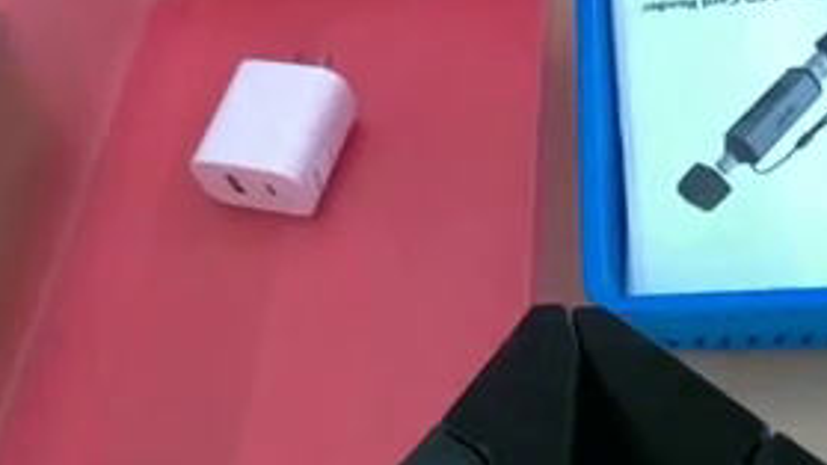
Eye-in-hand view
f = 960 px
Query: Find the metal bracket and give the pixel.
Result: There isn't a metal bracket in this view.
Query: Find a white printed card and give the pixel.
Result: (784, 125)
